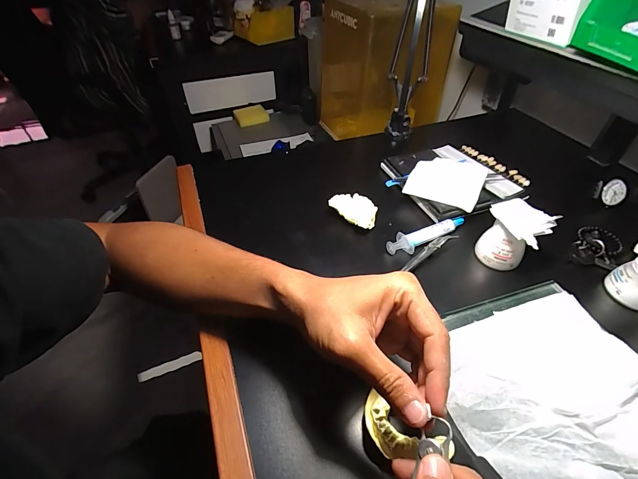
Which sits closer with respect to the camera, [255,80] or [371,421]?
[371,421]

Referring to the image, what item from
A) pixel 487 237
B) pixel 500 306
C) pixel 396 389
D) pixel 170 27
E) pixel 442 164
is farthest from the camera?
pixel 170 27

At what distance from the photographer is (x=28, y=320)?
28.2 centimetres

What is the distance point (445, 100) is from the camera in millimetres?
876

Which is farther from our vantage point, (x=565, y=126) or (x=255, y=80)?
(x=255, y=80)

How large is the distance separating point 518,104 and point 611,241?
0.403m

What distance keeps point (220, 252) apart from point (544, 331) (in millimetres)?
316

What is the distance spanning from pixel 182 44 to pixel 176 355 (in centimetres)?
105.2

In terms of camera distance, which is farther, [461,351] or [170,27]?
[170,27]

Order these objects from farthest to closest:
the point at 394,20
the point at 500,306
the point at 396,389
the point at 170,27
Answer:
1. the point at 170,27
2. the point at 394,20
3. the point at 500,306
4. the point at 396,389

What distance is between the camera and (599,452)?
239 millimetres

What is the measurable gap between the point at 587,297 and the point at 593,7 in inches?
12.43

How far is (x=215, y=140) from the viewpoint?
109.5 cm

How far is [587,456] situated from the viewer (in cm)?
23.9

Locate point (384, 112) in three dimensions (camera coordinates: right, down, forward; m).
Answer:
(0.159, -0.308, 0.799)

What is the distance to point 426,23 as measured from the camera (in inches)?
19.28

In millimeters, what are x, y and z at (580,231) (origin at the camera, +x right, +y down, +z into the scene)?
(337, -10, 422)

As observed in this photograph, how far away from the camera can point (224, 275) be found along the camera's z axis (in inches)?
11.38

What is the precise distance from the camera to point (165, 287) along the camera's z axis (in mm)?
307

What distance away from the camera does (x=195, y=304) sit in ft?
1.020

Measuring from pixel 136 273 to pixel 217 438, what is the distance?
0.167 meters

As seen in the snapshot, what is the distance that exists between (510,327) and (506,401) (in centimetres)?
7.5

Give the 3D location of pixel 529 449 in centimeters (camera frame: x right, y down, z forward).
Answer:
(15.8, 15.8, 24.6)
